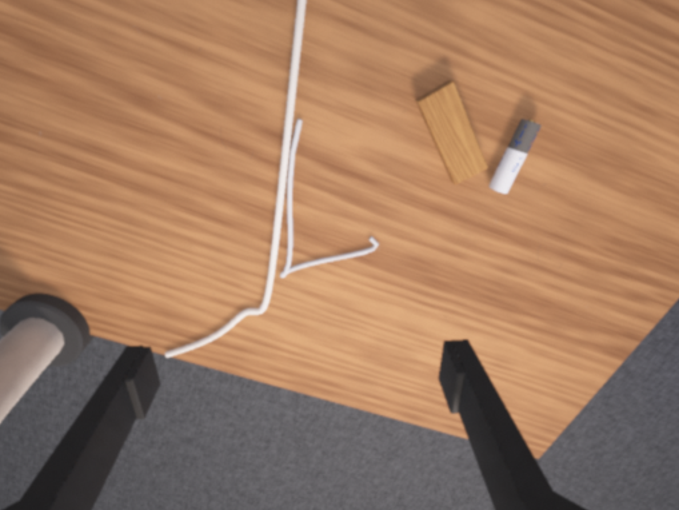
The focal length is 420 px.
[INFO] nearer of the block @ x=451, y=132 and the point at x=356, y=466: block @ x=451, y=132
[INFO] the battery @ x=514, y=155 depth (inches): 15
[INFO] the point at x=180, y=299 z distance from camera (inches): 18
